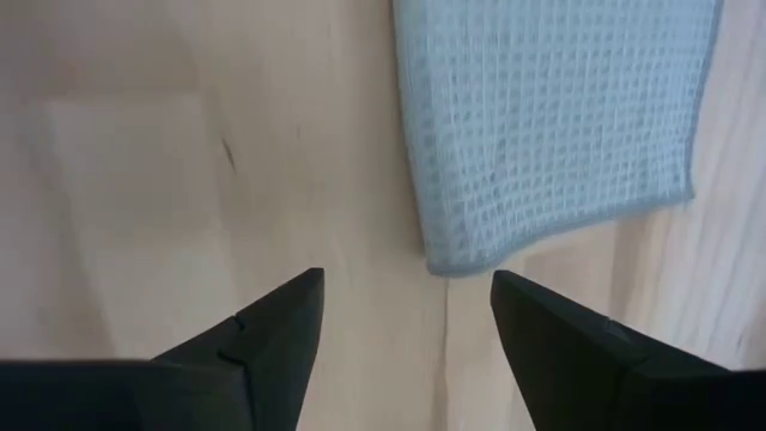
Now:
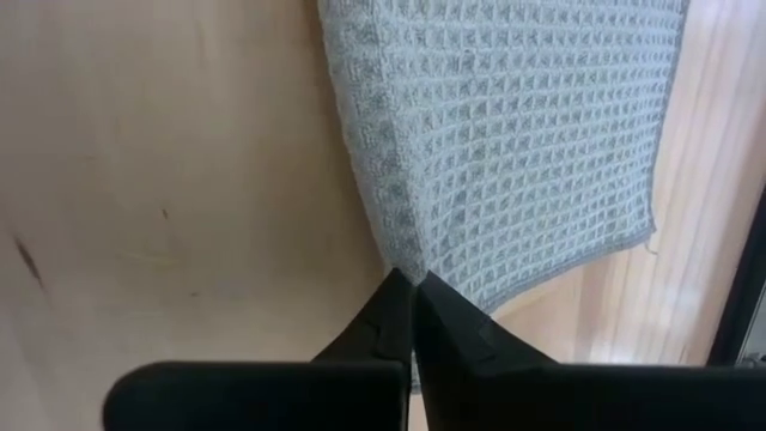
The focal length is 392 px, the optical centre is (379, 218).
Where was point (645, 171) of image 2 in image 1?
[682, 141]
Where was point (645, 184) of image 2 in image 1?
[682, 153]
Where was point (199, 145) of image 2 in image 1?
[322, 92]
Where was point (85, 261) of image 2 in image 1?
[256, 159]
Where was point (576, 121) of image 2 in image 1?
[605, 90]
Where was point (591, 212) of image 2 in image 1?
[622, 171]
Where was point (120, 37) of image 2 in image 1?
[286, 25]
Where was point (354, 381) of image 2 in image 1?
on the gripper
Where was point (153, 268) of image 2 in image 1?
[291, 170]
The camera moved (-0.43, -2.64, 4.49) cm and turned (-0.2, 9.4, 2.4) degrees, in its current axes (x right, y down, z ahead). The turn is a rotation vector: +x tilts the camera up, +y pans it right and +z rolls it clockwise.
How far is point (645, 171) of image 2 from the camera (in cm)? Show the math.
In image 1: (682, 141)
Lens distortion: small
With the camera's turn undone = (682, 141) rotated by (0.2, -9.4, -2.4) degrees = (587, 137)
Shift in x = 587 - 645 = -58 px
Pixels from centre = 587 - 379 = 208 px
Depth = (focal length * move right - pixels from centre * move ahead) / shift = (392 * (-0.43) - 208 * 4.49) / (-58) = (-168.56 - 933.92) / (-58) = -1102.48 / (-58) = 19.0 cm
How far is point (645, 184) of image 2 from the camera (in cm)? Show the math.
In image 1: (682, 153)
Lens distortion: small
With the camera's turn undone = (682, 153) rotated by (0.2, -9.4, -2.4) degrees = (588, 148)
Shift in x = 588 - 645 = -57 px
Pixels from centre = 588 - 379 = 209 px
Depth = (focal length * move right - pixels from centre * move ahead) / shift = (392 * (-0.43) - 209 * 4.49) / (-57) = (-168.56 - 938.41) / (-57) = -1106.97 / (-57) = 19.4 cm
